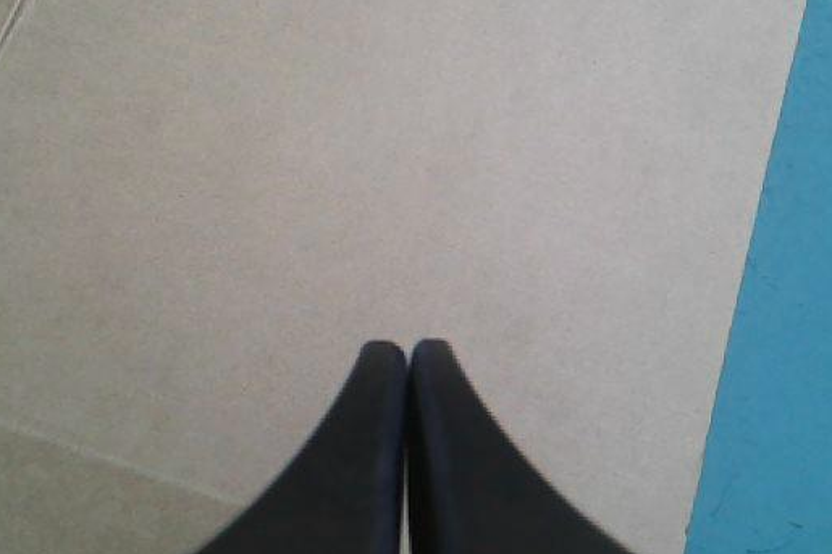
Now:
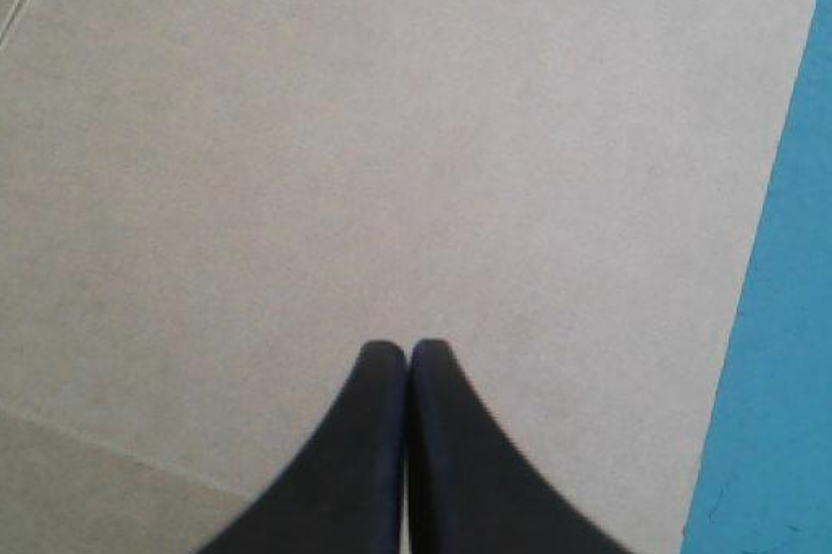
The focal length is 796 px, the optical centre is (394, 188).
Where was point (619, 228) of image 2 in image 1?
[615, 229]
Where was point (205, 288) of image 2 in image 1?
[203, 299]
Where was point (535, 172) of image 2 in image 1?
[530, 175]
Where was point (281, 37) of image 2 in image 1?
[274, 47]
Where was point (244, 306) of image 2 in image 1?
[242, 316]
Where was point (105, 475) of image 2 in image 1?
[107, 489]
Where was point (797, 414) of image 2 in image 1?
[798, 411]
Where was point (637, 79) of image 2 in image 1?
[629, 80]
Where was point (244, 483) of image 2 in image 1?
[246, 493]
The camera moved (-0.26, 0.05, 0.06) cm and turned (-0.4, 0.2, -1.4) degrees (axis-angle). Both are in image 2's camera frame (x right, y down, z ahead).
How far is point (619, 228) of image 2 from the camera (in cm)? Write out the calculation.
In image 1: (615, 229)
Lens distortion: small
Corrected for the turn = (615, 229) rotated by (0.4, -0.2, 1.4) degrees = (611, 229)
Parallax in x = 611 - 619 = -8 px, too small to triangulate
Depth: about 29.4 cm
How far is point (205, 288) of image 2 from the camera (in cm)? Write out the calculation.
In image 1: (203, 299)
Lens distortion: small
Corrected for the turn = (203, 299) rotated by (0.4, -0.2, 1.4) degrees = (198, 289)
Parallax in x = 198 - 205 = -7 px, too small to triangulate
Depth: about 27.8 cm
